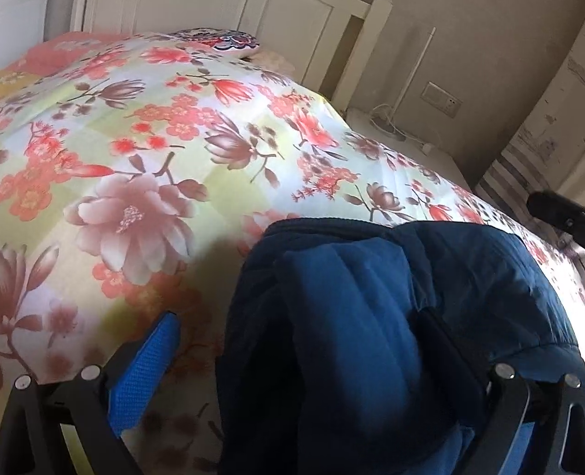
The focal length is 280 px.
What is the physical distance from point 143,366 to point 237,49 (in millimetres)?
893

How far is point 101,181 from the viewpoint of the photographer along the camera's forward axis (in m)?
0.154

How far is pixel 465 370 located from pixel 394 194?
1.010 feet

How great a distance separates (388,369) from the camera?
0.090 m

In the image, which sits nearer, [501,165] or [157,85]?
[157,85]

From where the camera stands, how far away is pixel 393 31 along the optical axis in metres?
0.823

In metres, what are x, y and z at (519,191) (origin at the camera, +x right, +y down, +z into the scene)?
(0.828, -0.164, 0.782)

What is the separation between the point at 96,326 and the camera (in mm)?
113

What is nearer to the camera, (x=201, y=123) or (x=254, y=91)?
(x=201, y=123)

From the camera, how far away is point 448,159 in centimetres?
105.6

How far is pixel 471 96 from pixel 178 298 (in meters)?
1.281

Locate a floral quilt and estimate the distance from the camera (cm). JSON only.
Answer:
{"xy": [150, 170], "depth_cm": 17.8}

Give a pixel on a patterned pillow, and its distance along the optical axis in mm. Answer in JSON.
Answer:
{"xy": [224, 40], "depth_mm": 692}

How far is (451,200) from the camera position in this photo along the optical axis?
0.405m

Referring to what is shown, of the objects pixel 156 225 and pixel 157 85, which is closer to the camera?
pixel 156 225

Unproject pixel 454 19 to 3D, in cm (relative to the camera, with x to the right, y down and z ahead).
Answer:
(62.7, -84.5, 72.0)

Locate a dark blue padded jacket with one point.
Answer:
(367, 307)

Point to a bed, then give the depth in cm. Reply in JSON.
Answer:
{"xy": [67, 124], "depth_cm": 16.8}

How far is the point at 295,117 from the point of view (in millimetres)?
357

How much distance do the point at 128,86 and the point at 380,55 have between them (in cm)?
100.6

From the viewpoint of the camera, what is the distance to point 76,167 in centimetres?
15.0
